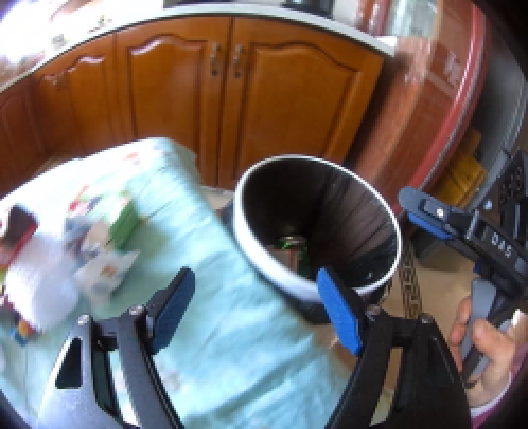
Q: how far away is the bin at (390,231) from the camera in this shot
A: 217 mm
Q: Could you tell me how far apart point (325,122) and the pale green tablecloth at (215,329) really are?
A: 647 mm
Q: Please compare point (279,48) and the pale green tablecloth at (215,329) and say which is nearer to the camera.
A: the pale green tablecloth at (215,329)
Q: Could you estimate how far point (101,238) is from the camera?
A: 124 mm
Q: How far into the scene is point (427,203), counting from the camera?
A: 108 mm
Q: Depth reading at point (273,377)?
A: 114 mm
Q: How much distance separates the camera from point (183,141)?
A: 720 mm
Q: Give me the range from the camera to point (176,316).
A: 83 mm
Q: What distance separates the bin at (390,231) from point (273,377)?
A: 213 mm
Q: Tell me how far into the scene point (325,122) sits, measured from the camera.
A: 581 mm
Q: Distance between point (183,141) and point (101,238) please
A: 689 mm
